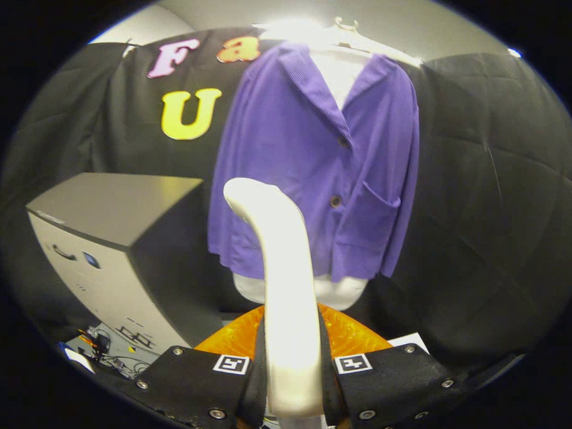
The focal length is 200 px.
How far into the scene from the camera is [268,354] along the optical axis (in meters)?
0.08

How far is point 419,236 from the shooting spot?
646 mm

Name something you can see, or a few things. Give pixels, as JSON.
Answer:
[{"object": "grey cabinet", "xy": [106, 248]}, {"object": "purple buttoned jacket", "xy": [318, 167]}, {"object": "white garment steamer", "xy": [278, 279]}, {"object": "white hanger", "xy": [346, 34]}]

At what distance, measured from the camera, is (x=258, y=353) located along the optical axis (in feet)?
0.26

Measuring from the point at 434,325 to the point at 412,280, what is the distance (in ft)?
0.81

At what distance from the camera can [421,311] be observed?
1.751 ft

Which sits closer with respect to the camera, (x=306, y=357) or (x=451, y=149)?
(x=306, y=357)

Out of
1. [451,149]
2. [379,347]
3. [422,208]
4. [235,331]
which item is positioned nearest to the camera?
[379,347]

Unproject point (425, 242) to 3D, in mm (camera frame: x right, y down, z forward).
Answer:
(516, 121, 608)

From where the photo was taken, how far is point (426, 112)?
55.0 cm

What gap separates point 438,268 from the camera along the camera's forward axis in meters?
0.52

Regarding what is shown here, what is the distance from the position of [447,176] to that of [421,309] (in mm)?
563

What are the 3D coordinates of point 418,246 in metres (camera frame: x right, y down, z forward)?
(0.507, 0.145, 0.645)

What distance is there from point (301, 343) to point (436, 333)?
2.374 feet

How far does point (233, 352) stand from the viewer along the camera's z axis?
76 mm

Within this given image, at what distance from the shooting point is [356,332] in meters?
0.09

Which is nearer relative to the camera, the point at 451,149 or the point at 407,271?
the point at 451,149

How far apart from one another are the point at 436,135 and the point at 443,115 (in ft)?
0.36
